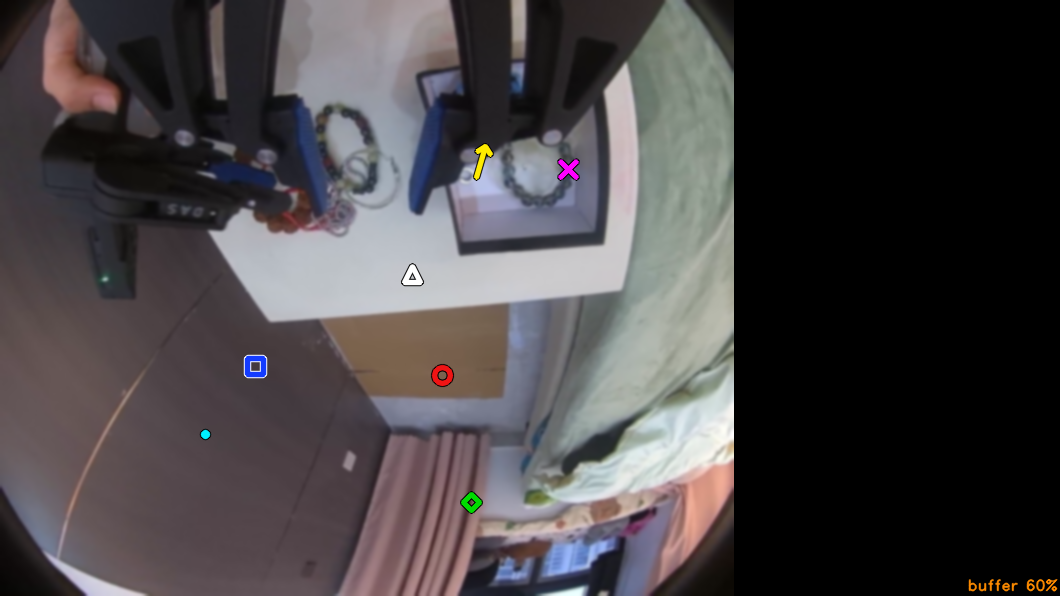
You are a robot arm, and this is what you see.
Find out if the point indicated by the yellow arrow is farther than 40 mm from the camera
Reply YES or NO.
YES.

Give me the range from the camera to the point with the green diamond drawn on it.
1033 mm.

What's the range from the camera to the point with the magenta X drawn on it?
155 mm.

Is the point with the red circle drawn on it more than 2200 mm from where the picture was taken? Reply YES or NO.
NO.

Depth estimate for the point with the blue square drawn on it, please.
778 mm.

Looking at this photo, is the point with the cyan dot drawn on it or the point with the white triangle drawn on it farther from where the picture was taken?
The point with the cyan dot drawn on it.

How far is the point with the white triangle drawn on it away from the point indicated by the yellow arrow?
208 mm.

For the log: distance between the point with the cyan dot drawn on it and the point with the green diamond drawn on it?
1285 mm.

